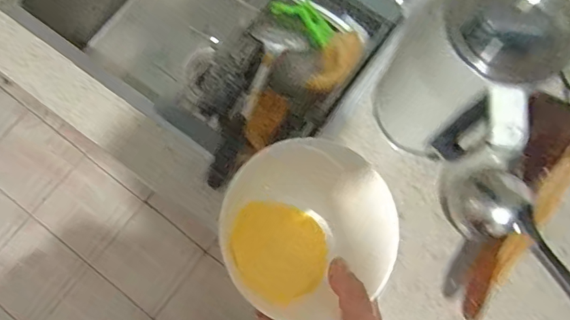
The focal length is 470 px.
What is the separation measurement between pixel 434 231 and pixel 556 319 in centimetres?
18.5

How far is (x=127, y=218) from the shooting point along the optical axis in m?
1.473

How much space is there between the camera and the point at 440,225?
2.221 feet

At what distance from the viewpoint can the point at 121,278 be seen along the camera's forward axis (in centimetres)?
143.0

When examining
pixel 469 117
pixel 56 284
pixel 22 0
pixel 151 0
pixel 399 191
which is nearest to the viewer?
pixel 469 117

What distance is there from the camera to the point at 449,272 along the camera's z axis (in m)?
0.668

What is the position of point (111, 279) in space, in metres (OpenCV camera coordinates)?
(-0.557, 0.384, 1.426)

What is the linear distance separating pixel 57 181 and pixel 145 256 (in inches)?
15.72

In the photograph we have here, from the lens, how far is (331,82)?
0.741m

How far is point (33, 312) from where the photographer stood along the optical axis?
4.483ft

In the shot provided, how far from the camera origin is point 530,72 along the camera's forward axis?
1.767ft

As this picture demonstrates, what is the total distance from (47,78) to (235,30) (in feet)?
1.049

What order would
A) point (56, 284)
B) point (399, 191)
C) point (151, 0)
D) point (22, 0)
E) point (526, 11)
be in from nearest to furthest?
1. point (526, 11)
2. point (399, 191)
3. point (22, 0)
4. point (151, 0)
5. point (56, 284)

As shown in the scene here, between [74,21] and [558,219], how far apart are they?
91.4 cm

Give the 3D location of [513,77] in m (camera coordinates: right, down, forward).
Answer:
(0.243, -0.089, 0.541)

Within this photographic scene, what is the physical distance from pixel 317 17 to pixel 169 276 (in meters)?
0.968

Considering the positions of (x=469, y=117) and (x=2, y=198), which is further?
(x=2, y=198)

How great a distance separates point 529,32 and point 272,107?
0.363 metres

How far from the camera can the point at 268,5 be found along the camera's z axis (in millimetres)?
819

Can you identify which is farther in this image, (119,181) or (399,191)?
(119,181)

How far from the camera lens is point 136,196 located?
1.482m

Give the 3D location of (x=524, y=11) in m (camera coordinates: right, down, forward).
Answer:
(0.240, -0.150, 0.514)

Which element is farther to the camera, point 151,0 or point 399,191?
point 151,0
